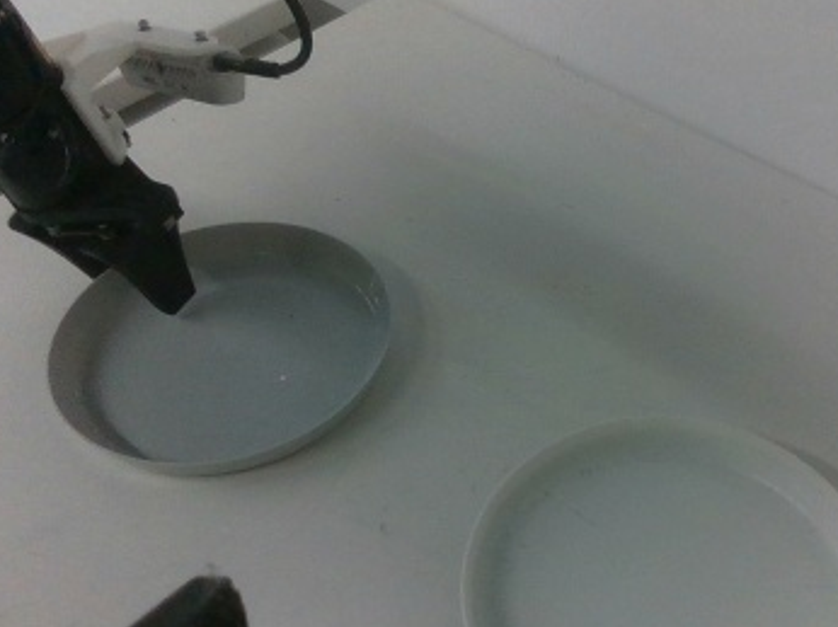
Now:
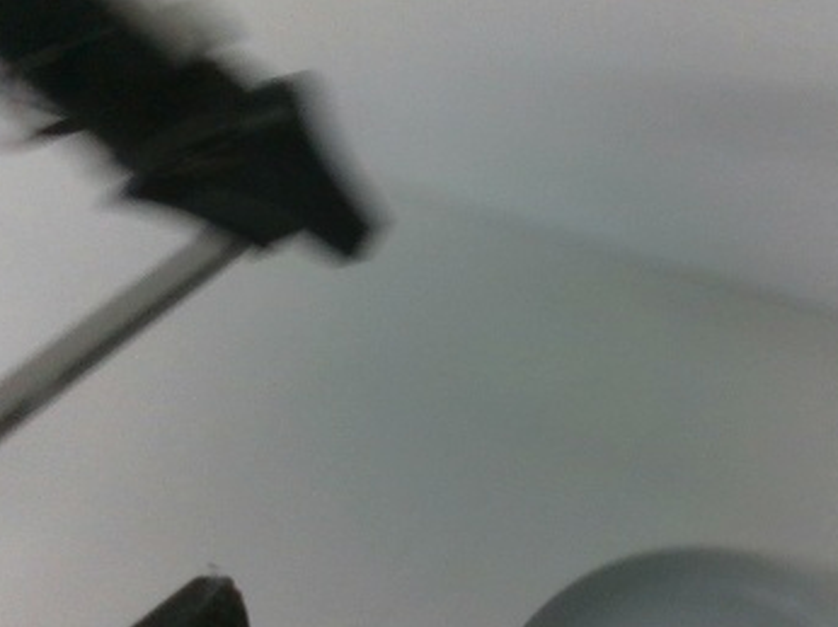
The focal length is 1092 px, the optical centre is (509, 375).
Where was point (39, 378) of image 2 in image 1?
hidden
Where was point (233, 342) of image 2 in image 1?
[264, 140]
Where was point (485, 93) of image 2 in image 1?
out of view
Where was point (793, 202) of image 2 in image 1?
out of view
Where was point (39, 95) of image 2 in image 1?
moved
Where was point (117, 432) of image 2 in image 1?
hidden
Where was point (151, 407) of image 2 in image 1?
hidden
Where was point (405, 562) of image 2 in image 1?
[409, 390]
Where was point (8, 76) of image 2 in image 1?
moved
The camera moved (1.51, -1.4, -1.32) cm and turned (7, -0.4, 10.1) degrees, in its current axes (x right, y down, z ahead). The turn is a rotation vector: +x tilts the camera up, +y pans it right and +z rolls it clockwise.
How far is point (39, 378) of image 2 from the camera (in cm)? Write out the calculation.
Match in image 1: hidden, so can't triangulate
Estimated depth ≈ 80.2 cm
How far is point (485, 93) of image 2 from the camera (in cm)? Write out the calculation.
Match in image 1: out of view, so can't triangulate
Estimated depth ≈ 77.6 cm
